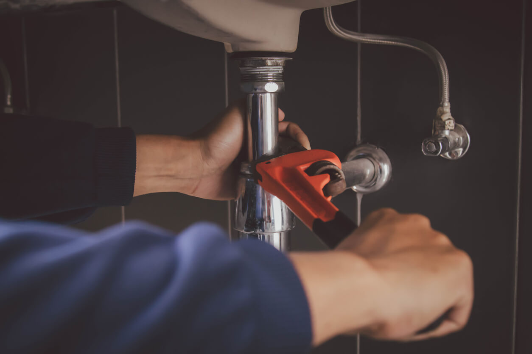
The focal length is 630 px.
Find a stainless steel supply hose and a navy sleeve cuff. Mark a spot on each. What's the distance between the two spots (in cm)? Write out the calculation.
Stainless steel supply hose: pixel (395, 42), depth ≈ 73.1 cm
Navy sleeve cuff: pixel (115, 165), depth ≈ 71.8 cm
Difference across the image ≈ 35.2 cm
Depth difference = 73.1 - 71.8 = 1.3 cm
Total distance = √(difference across the image² + depth difference²) = √(35.2² + 1.3²) = 35.2 cm
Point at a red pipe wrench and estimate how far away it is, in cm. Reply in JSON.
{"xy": [308, 189], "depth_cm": 59.5}
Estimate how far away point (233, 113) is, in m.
0.755
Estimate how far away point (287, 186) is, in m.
0.610
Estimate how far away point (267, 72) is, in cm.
63.3
